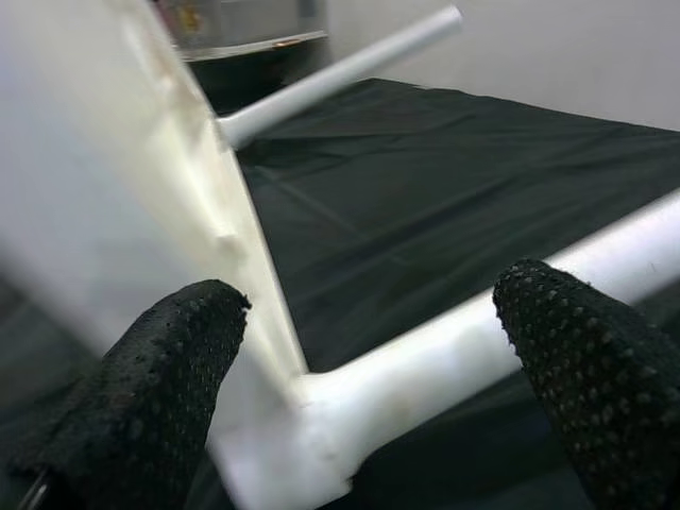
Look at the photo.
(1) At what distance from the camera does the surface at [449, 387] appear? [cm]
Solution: Roughly 18.4 cm from the viewpoint.
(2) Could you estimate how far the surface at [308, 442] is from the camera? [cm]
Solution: About 16.1 cm from the camera.
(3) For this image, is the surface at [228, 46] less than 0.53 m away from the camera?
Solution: no
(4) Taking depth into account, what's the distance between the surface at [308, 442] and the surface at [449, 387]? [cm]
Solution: About 6.4 cm, straight-line.
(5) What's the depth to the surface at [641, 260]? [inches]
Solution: Approximately 8.1 in.
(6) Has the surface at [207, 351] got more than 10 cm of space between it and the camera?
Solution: no
